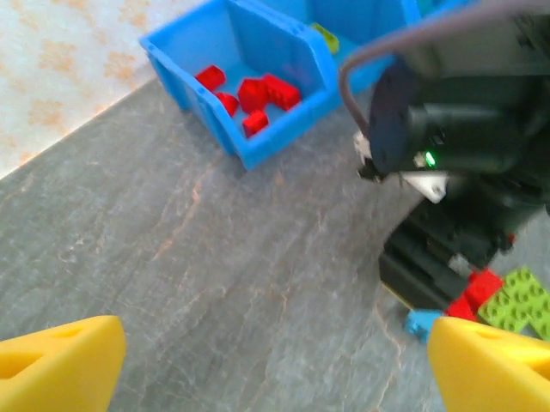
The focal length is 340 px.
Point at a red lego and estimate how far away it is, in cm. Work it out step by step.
Pixel: (210, 77)
Opposite edges: (204, 70), (219, 85)
Size in pixels = sqrt((219 - 204)^2 + (85 - 70)^2) = 21 px
Real size: about 3.4 cm
Depth = focal length * real size / size in pixels = 340 * 3.4 / 21 = 55.0 cm
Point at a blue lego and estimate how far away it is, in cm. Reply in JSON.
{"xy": [418, 322], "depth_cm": 29.6}
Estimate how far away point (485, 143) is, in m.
0.16
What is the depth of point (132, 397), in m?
0.33
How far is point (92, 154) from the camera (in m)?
0.53
